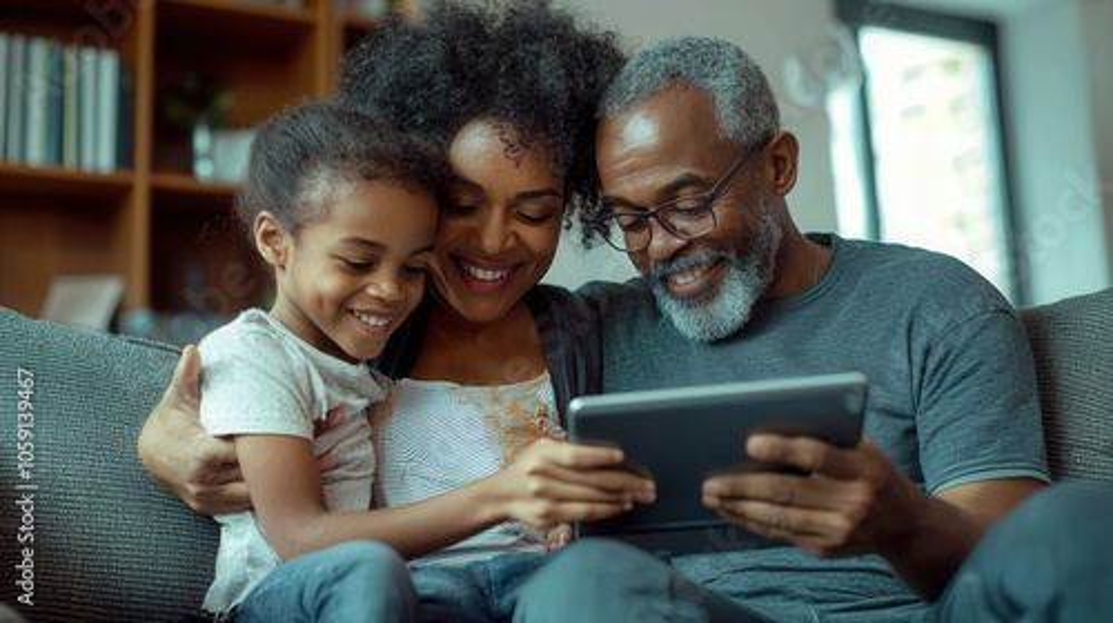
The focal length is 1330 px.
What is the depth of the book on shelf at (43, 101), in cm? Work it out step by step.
Edge pixels: (44, 38), (41, 165)
Real size ≈ 24.9 cm
Size in the image = √((44 − 41)² + (165 − 38)²) = 127 px
Depth = focal length × real size ÷ size in the image = 1330 × 24.9 ÷ 127 = 260.8 cm
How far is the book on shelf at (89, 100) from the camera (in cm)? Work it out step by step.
Edge pixels: (88, 46), (88, 170)
Real size ≈ 24.6 cm
Size in the image = 170 − 46 = 124 px
Depth = focal length × real size ÷ size in the image = 1330 × 24.6 ÷ 124 = 263.9 cm
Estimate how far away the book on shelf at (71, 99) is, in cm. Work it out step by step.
Edge pixels: (70, 44), (70, 168)
Real size ≈ 24.7 cm
Size in the image = 168 − 44 = 124 px
Depth = focal length × real size ÷ size in the image = 1330 × 24.7 ÷ 124 = 264.9 cm
